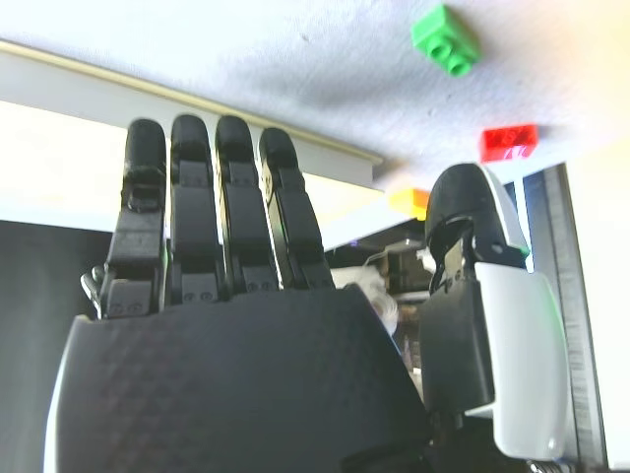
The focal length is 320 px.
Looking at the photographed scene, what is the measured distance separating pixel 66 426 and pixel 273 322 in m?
0.04

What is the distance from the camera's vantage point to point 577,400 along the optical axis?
391mm

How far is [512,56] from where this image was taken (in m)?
0.15

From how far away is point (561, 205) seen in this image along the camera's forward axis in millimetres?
457

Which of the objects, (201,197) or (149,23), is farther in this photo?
(149,23)

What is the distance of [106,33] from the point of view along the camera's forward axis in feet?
0.46

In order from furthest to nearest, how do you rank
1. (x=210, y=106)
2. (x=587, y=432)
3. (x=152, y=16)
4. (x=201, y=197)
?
(x=587, y=432) → (x=210, y=106) → (x=152, y=16) → (x=201, y=197)

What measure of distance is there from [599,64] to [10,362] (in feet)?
2.38

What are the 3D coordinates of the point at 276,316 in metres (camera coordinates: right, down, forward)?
(-0.010, 0.015, 0.075)

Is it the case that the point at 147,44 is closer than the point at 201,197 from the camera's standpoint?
No

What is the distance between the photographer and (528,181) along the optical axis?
49.9 centimetres

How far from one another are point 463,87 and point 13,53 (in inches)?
9.05

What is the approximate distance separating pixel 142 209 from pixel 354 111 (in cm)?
15.6

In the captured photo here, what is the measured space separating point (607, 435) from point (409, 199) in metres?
0.39

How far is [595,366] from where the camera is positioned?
385 millimetres

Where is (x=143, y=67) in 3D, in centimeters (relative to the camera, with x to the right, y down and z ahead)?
(-9.0, -9.6, 15.6)

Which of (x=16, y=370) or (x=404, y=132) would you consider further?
(x=16, y=370)

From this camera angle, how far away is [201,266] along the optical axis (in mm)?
86

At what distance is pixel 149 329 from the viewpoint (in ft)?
0.21

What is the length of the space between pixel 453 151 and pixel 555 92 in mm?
81

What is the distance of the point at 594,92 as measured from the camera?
171 mm

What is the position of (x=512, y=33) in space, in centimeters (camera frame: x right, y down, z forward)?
(9.1, -10.2, 13.8)

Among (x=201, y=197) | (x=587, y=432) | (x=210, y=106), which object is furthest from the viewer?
(x=587, y=432)
